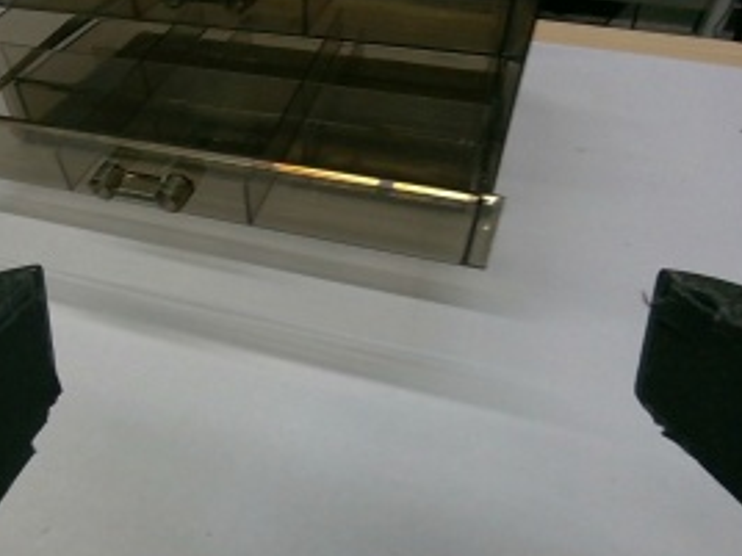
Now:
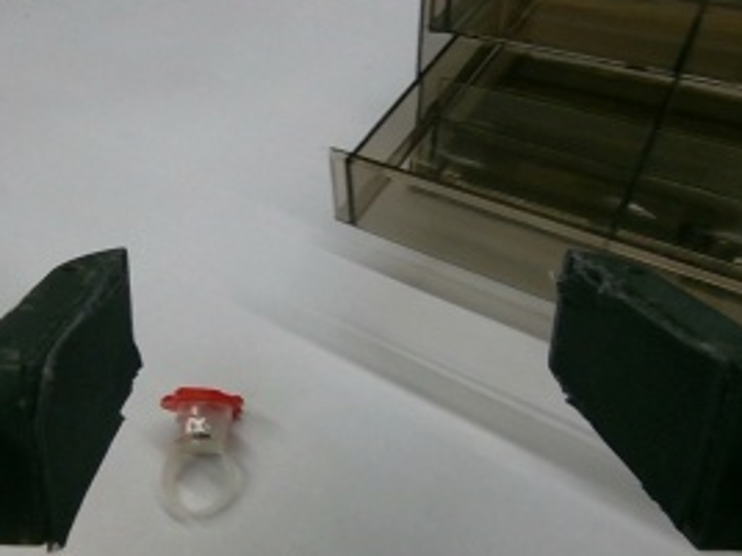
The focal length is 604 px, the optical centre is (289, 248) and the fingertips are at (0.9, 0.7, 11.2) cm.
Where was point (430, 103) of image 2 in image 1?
[11, 66]
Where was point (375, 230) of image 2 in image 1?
out of view
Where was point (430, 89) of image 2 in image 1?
out of view
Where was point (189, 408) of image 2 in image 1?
out of view
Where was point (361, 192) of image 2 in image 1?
out of view
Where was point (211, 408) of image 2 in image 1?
out of view
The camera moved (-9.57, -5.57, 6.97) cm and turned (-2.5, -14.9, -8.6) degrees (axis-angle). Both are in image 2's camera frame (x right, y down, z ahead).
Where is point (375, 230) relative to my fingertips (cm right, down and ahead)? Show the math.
Match in image 1: out of view, so can't triangulate
Depth: about 19.4 cm
Right of the camera = (x - centre x) * depth / focal length = (375 - 289) * 19.4 / 604 = 2.8 cm
Down from the camera = (y - centre y) * depth / focal length = (230 - 248) * 19.4 / 604 = -0.6 cm
From the fingertips = (right, down, depth) - fingertips = (2.8, -0.6, 19.4) - (0.9, 0.7, 11.2) = (1.9, -1.3, 8.2) cm
Would closing now pinch that exact spot? no
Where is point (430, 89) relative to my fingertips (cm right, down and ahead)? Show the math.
Match in image 1: out of view, so can't triangulate
Depth: about 21.3 cm
Right of the camera = (x - centre x) * depth / focal length = (430 - 289) * 21.3 / 604 = 5.0 cm
Down from the camera = (y - centre y) * depth / focal length = (89 - 248) * 21.3 / 604 = -5.6 cm
From the fingertips = (right, down, depth) - fingertips = (5.0, -5.6, 21.3) - (0.9, 0.7, 11.2) = (4.1, -6.3, 10.1) cm
Would closing now pinch that exact spot? no
